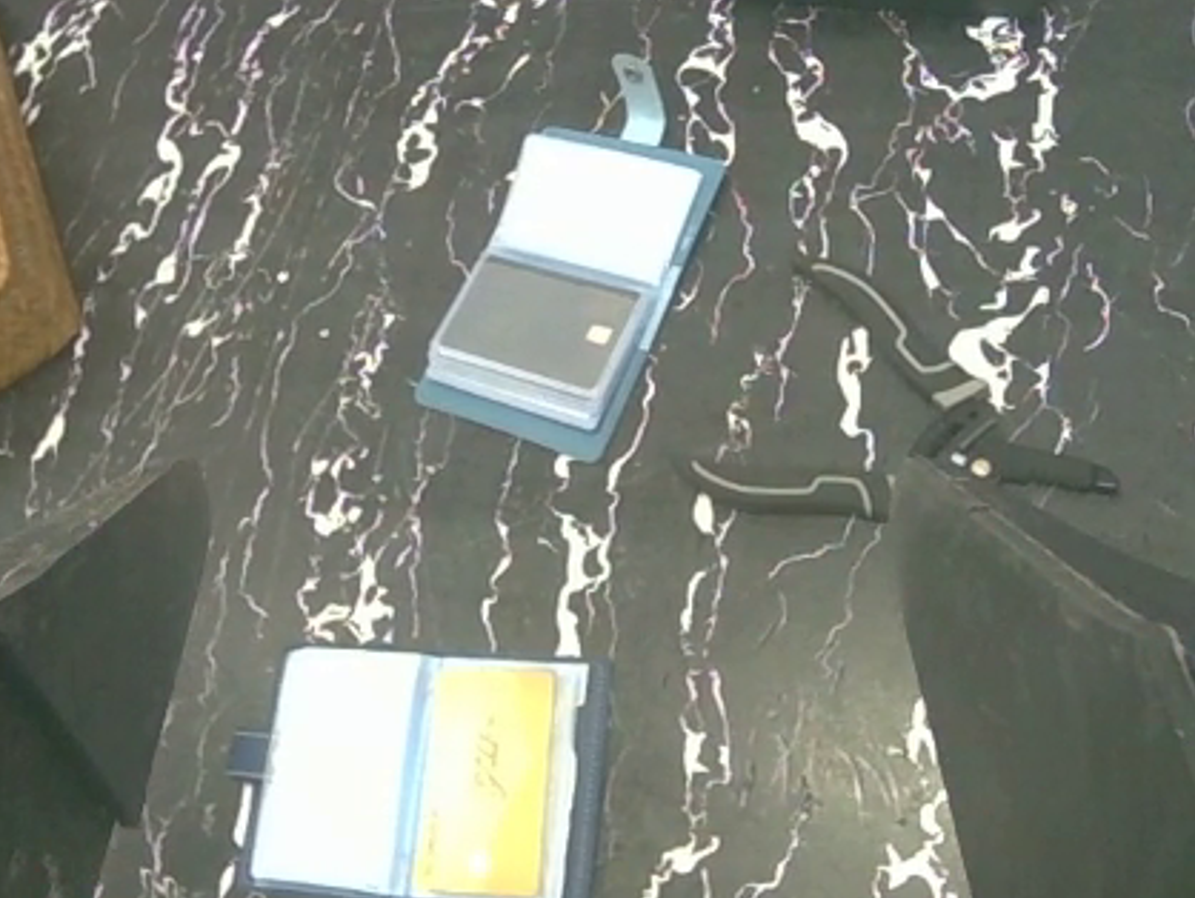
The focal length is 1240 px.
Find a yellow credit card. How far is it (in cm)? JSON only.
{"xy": [487, 713], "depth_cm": 51.0}
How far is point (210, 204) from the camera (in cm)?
71.2
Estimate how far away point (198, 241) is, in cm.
70.2
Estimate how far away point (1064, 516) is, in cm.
47.7
